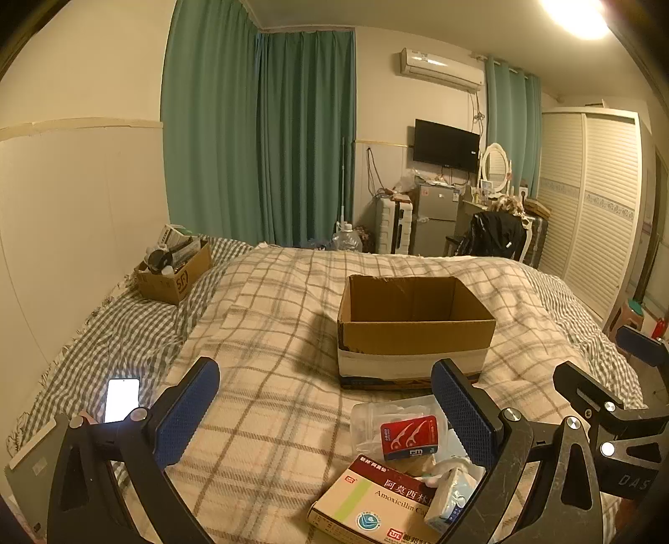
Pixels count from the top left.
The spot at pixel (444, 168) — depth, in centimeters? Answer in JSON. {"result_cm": 221.0}
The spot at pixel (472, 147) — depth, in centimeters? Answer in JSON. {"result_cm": 204.7}
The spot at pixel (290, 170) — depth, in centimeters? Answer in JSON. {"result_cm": 236.6}
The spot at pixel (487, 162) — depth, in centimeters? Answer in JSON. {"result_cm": 209.2}
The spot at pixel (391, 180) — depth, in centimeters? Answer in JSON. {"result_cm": 232.1}
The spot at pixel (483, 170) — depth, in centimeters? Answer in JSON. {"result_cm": 211.3}
